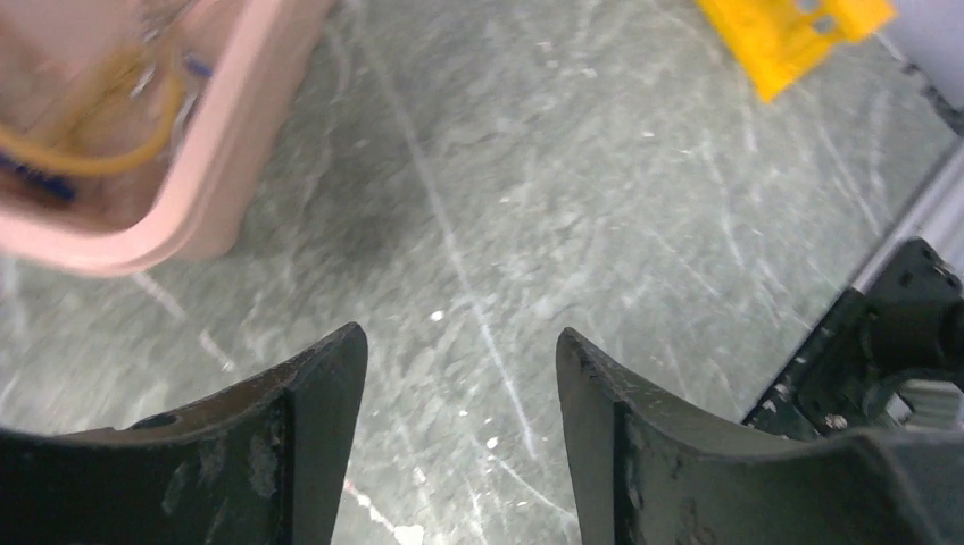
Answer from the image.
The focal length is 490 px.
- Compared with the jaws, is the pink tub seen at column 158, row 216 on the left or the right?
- left
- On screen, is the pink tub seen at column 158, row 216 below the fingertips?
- no
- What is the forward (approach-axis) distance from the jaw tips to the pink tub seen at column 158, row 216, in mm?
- approx. 46 mm
